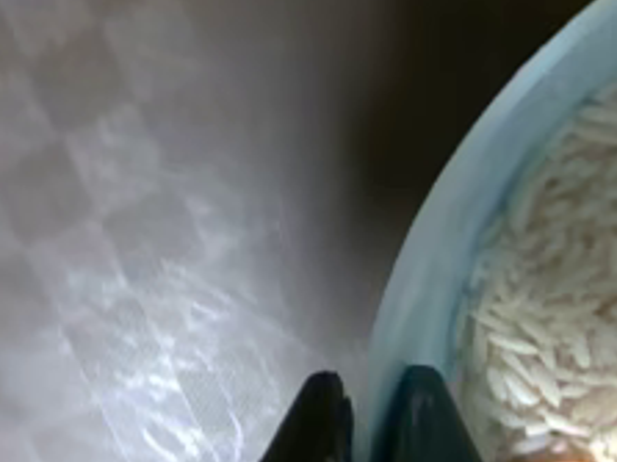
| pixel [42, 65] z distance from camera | 12.9 cm |
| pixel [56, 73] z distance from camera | 12.9 cm |
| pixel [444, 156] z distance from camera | 12.3 cm |
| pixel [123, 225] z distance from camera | 13.2 cm |
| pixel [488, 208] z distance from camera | 10.3 cm |
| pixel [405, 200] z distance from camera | 12.5 cm |
